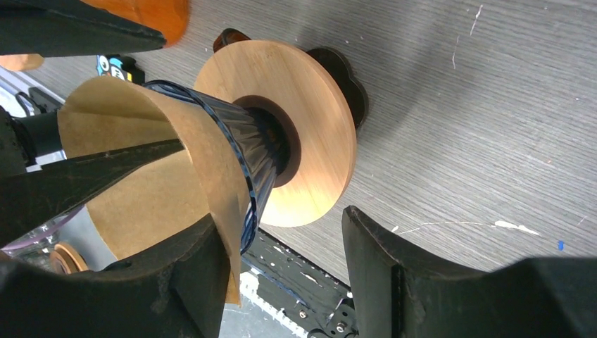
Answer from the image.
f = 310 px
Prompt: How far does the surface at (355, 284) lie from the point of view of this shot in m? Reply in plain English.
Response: Close to 0.116 m.

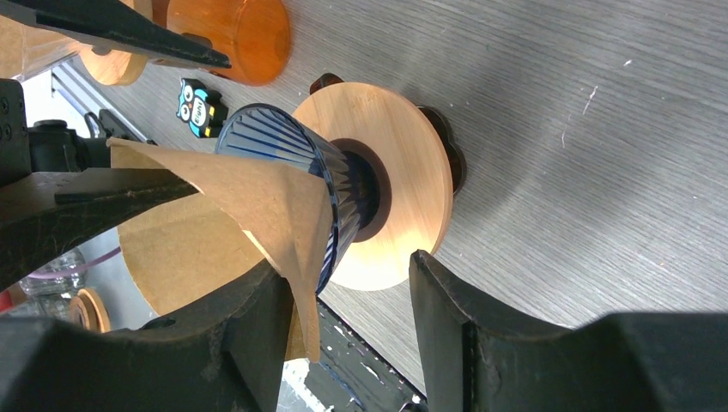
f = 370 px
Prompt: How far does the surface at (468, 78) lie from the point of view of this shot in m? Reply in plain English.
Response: Close to 0.255 m.

